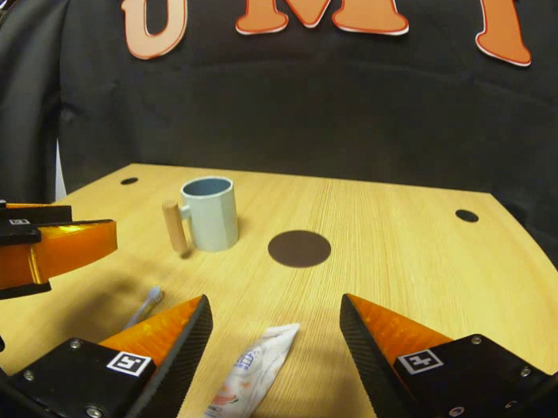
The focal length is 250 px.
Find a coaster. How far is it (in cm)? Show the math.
Position in the image: (299, 247)
Edges: (267, 249), (331, 249)
Apparent size = 331 - 267 = 64 px
Real size ≈ 8.8 cm
Distance = focal length × real size / apparent size = 250 × 8.8 / 64 = 34.4 cm
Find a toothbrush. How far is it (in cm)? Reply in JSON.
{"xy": [145, 308], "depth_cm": 22.8}
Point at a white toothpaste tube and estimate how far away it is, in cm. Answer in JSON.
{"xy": [248, 380], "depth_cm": 15.2}
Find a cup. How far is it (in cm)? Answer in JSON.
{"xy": [211, 212], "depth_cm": 31.2}
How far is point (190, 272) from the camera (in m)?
0.299
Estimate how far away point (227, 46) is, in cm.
48.6
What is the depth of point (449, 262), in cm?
28.4
